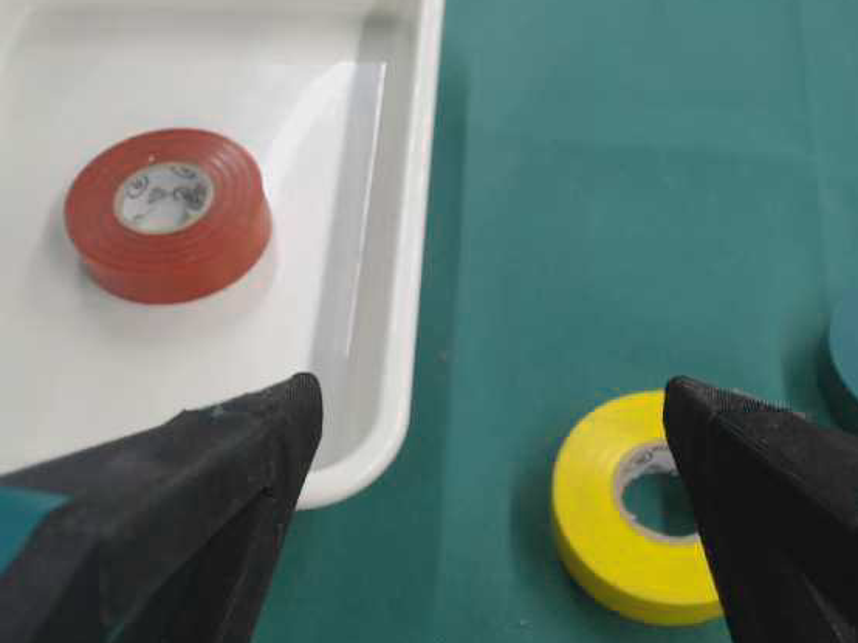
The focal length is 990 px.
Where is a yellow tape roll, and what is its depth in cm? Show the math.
Pixel: (648, 575)
Opposite edges: (594, 411), (651, 624)
Span in the image = √((651 − 594)² + (624 − 411)²) = 220 px
Real span ≈ 7.0 cm
Distance from the camera = focal length × real span / span in the image = 990 × 7.0 / 220 = 31.5 cm
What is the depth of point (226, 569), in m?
0.13
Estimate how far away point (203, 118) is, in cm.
42.6
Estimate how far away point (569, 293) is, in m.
0.38
